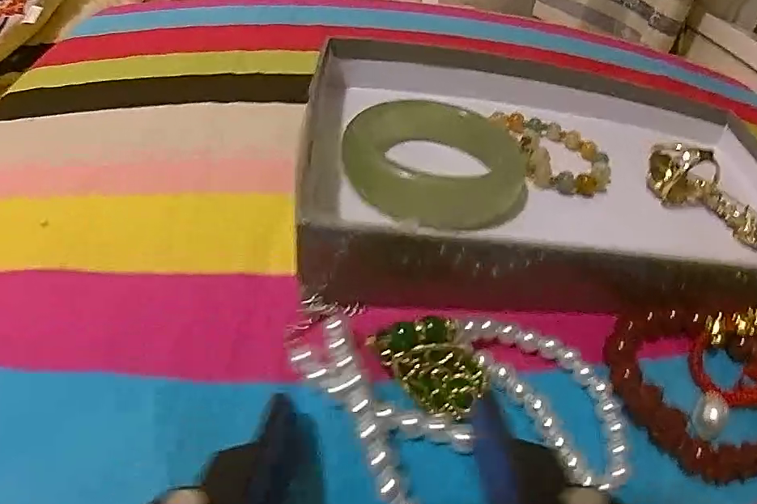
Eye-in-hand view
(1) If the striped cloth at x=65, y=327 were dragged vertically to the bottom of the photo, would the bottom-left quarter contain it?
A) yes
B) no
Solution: A
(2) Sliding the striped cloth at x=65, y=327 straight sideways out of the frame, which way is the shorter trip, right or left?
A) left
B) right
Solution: A
